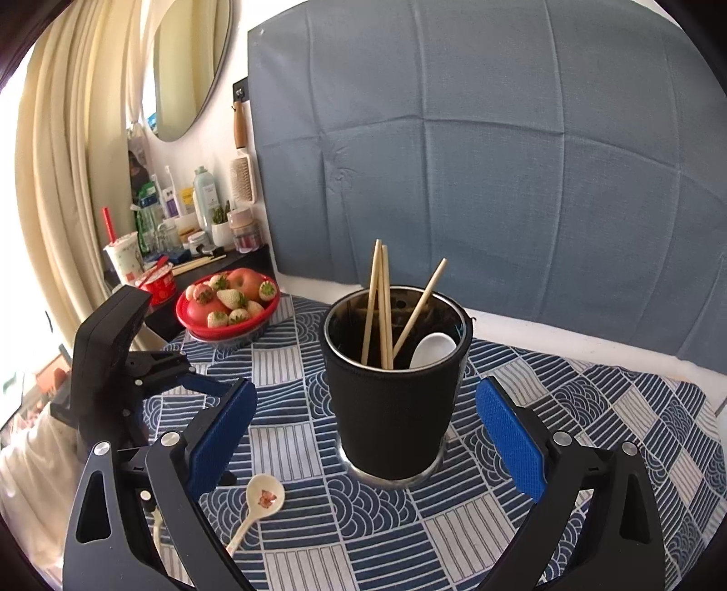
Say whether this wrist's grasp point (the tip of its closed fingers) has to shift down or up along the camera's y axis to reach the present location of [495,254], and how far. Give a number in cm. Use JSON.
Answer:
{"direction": "up", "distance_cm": 11.0}

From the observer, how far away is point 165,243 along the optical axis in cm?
66.9

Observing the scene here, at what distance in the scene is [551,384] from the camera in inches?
12.04

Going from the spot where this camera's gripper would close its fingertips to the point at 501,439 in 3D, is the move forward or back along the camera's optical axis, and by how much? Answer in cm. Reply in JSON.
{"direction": "back", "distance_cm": 4.5}

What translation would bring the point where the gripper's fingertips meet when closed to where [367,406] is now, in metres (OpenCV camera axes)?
(0.002, 0.029, 0.040)

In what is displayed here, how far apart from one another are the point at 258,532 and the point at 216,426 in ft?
0.679

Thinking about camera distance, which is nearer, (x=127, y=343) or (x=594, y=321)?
(x=127, y=343)

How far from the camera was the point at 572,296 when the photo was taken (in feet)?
1.145

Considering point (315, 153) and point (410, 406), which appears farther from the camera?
point (315, 153)

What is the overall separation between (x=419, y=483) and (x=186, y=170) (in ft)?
3.077

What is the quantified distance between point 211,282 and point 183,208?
468 mm

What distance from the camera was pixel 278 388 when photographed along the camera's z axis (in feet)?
1.143

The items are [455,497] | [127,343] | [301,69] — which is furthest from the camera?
[301,69]

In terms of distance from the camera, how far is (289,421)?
300mm

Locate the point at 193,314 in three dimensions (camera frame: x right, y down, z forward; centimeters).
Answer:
(-25.7, 1.7, 37.0)

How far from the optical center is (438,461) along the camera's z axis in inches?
9.58

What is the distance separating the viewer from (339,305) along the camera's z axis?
0.703ft

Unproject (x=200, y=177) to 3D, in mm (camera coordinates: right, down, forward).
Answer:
(-423, -327, 588)

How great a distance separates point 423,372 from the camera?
0.150 meters

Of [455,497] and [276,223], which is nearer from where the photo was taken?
[455,497]

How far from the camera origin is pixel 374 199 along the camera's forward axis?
44.9 centimetres

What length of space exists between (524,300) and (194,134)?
896mm

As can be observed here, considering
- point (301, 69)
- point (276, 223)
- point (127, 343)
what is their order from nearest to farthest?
point (127, 343), point (301, 69), point (276, 223)

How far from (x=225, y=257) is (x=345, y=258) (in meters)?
0.298

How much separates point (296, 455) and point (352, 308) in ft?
0.567

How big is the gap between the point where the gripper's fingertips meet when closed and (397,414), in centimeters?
5.5

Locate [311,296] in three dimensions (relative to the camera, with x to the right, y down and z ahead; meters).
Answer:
(-0.110, -0.014, 0.598)
